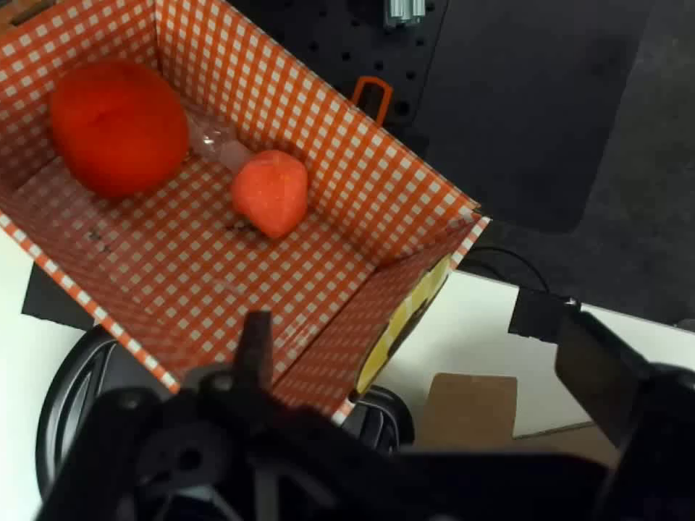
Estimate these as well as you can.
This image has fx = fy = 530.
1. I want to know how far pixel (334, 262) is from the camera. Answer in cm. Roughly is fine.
It's roughly 36 cm from the lens.
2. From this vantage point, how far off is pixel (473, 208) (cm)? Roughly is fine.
It's 30 cm away.
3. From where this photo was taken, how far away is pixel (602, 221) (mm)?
Looks like 1237 mm.
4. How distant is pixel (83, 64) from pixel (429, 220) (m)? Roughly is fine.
Roughly 0.23 m.
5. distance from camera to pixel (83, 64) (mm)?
Pixel (83, 64) sits about 305 mm away.
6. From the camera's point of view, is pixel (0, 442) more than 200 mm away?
Yes
